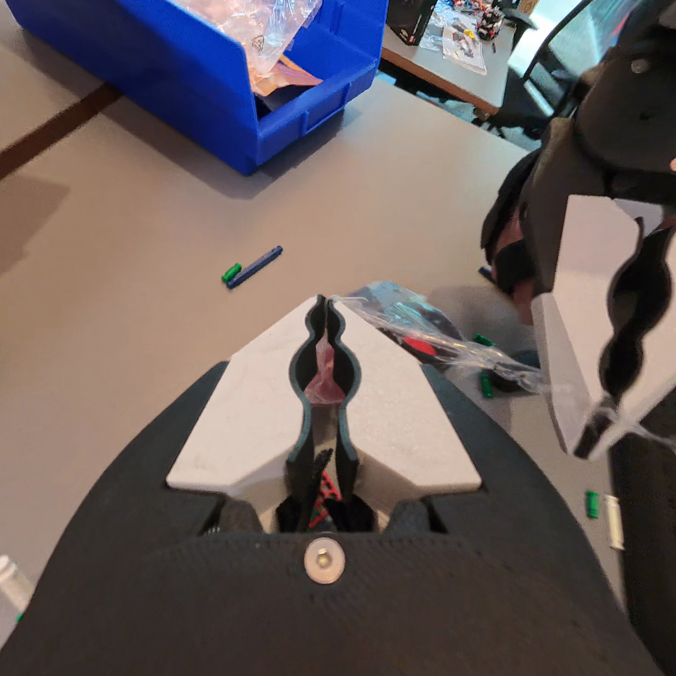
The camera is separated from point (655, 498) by 238 mm.
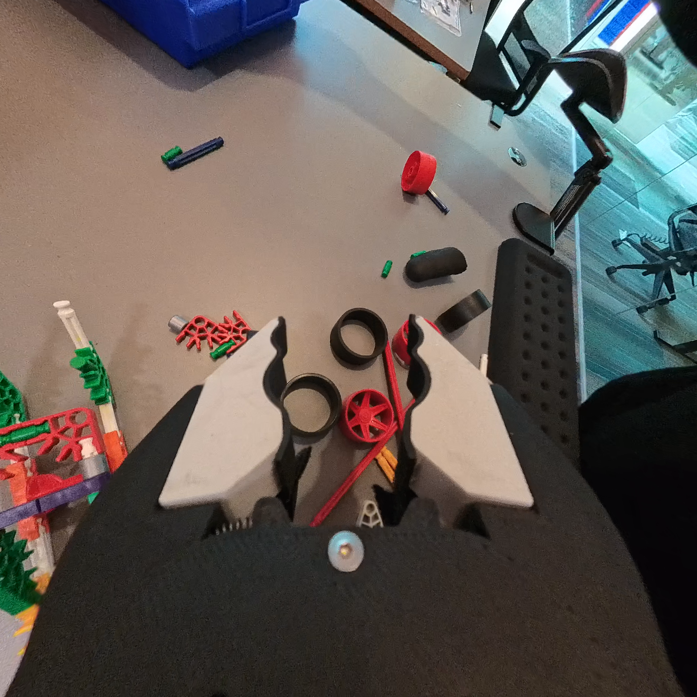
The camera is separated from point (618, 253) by 2483 mm.
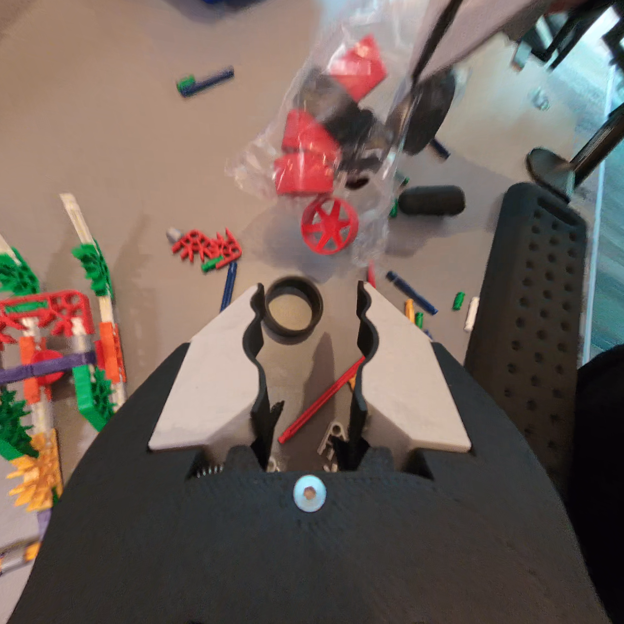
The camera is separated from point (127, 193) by 195 mm.
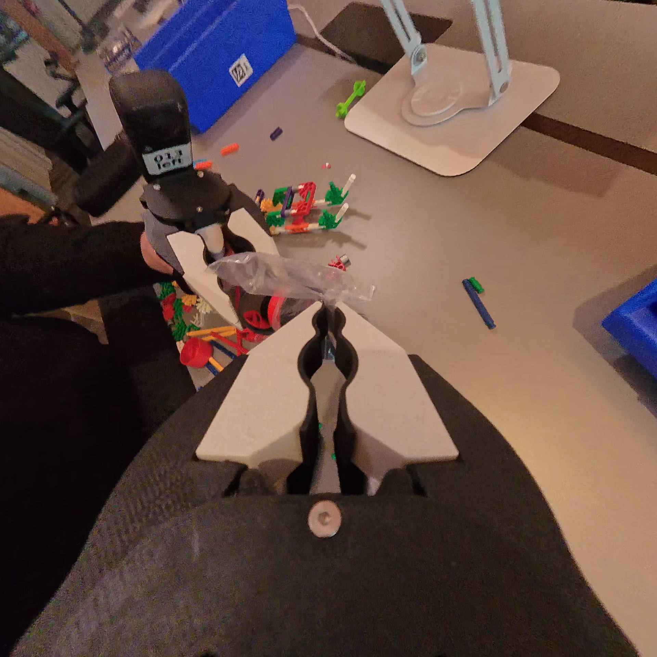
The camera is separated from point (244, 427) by 70 mm.
